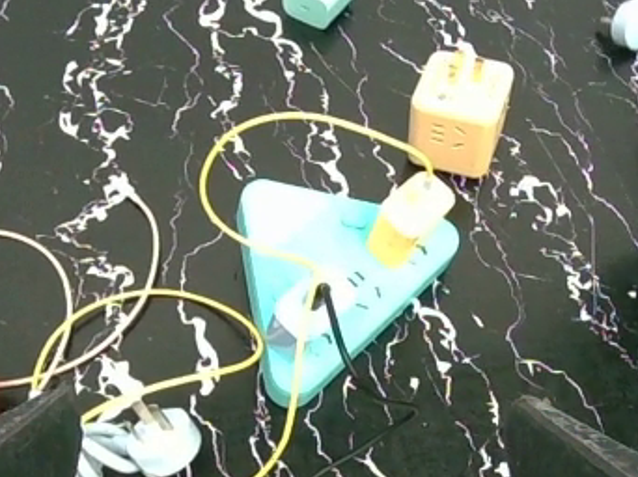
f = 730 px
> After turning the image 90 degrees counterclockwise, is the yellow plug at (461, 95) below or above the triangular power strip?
above
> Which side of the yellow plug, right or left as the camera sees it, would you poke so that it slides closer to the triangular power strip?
right
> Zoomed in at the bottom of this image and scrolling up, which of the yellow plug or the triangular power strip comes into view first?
the triangular power strip
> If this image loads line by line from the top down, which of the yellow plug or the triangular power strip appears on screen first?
the yellow plug
